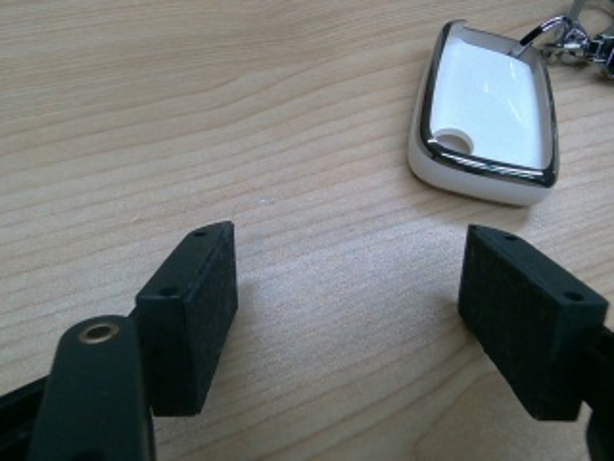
Compute the depth of the spot at pixel <511, 29> in camera coordinates. Reply in plain English. Measured from the camera, the spot at pixel <511, 29> is 22.2 centimetres away.
Compute the depth of the spot at pixel <242, 214> in camera coordinates. Reply in plain English. Measured from the camera, the spot at pixel <242, 214> is 15.3 centimetres away.
Compute the depth of the spot at pixel <273, 214> in camera coordinates. Reply in plain English. Measured from the camera, the spot at pixel <273, 214> is 15.5 centimetres away.
